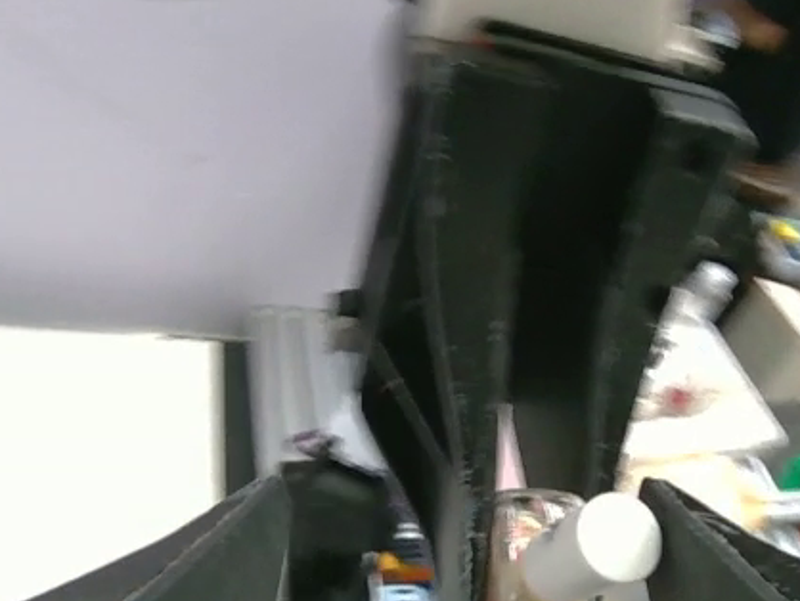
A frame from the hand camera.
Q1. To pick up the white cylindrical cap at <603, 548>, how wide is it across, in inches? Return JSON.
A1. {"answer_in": 0.6}

